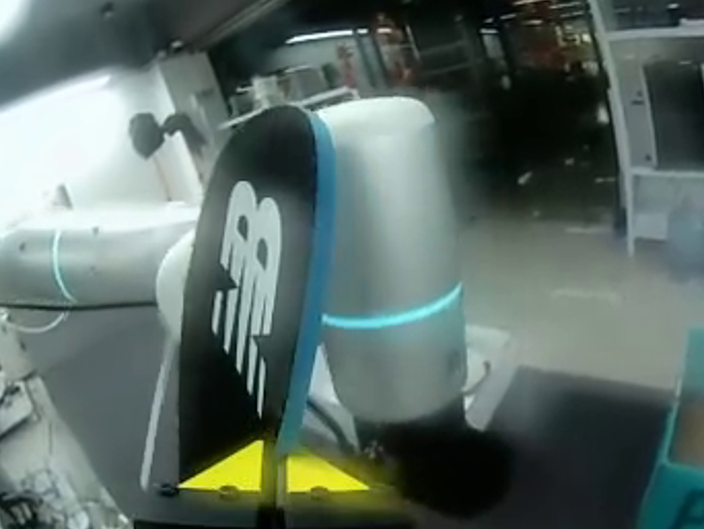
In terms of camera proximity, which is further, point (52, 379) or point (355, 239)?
point (52, 379)

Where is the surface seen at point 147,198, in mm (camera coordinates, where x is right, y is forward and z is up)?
(-2218, 4348, 746)

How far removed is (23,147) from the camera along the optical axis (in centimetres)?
328.6

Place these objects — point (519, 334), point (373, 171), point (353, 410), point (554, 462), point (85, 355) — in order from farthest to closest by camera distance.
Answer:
point (519, 334) > point (85, 355) > point (554, 462) > point (353, 410) > point (373, 171)

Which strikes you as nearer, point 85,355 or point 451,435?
point 451,435

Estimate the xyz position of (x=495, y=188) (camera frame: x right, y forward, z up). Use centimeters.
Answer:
(152.0, 436.4, 79.6)

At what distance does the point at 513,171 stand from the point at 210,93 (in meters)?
3.610

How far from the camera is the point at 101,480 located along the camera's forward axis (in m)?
0.755

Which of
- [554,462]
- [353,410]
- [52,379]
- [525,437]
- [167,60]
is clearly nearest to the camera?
[353,410]

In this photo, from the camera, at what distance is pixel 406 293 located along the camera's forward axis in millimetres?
234

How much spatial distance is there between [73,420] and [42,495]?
1.247 meters

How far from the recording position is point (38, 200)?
1.290 meters

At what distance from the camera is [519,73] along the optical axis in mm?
3668

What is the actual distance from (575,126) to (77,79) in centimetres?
500.4

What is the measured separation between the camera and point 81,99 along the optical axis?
370.7cm

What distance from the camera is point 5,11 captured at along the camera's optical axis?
2406 mm

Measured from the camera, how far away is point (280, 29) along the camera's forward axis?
14.214 ft

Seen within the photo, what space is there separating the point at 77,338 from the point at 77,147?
120.79 inches

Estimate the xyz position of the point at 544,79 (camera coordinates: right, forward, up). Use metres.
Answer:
(1.865, 3.549, 1.720)

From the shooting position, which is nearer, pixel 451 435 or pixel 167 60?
pixel 451 435

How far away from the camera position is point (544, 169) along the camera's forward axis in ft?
12.973

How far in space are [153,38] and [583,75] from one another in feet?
15.057

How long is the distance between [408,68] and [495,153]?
132.3cm
